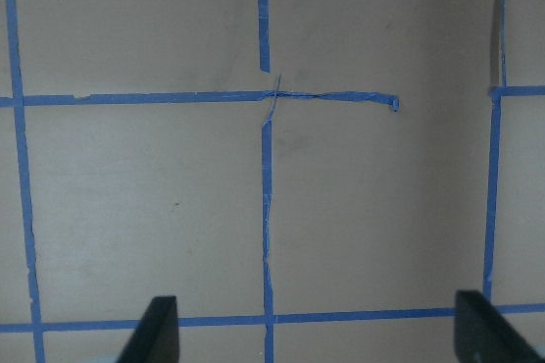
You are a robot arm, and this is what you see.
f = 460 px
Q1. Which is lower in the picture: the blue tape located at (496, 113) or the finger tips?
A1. The finger tips are lower in the picture.

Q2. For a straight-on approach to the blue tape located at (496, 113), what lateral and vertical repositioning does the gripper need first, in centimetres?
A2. Translate 21 cm right and 5 cm up.

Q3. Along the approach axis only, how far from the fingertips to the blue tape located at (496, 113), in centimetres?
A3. The blue tape located at (496, 113) is 32 cm ahead.

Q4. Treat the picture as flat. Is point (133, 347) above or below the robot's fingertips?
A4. Point (133, 347) appears below the robot's fingertips in the picture.

